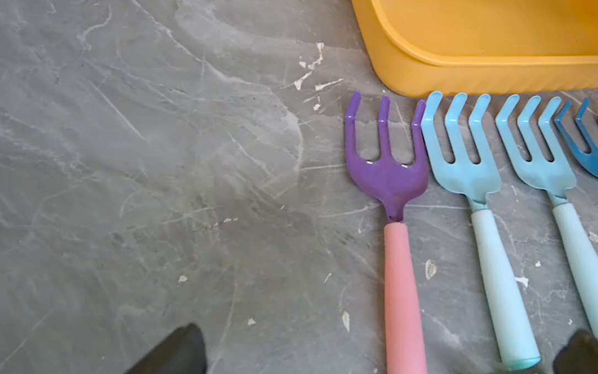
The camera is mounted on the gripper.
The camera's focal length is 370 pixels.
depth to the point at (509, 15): 400 mm.
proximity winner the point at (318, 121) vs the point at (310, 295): The point at (310, 295).
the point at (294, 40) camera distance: 350 mm.
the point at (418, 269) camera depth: 274 mm.
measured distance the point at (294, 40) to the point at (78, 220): 213 mm.
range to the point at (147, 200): 279 mm.
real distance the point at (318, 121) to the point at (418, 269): 139 mm.
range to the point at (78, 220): 270 mm.
